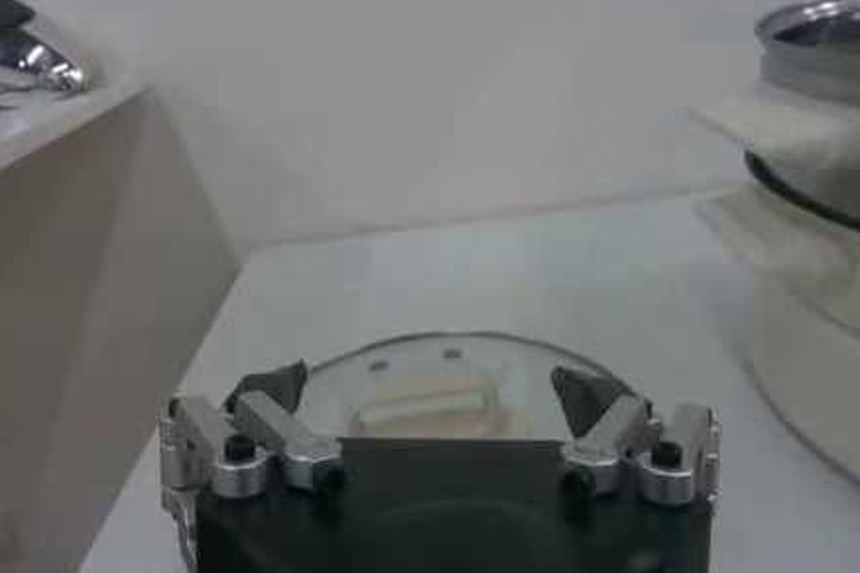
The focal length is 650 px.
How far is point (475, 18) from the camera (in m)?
0.627
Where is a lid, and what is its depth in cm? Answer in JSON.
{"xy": [435, 382], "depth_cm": 35.8}
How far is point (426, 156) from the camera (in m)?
0.682
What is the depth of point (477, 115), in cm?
66.4
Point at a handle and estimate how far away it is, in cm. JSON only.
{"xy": [786, 251], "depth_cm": 30.3}
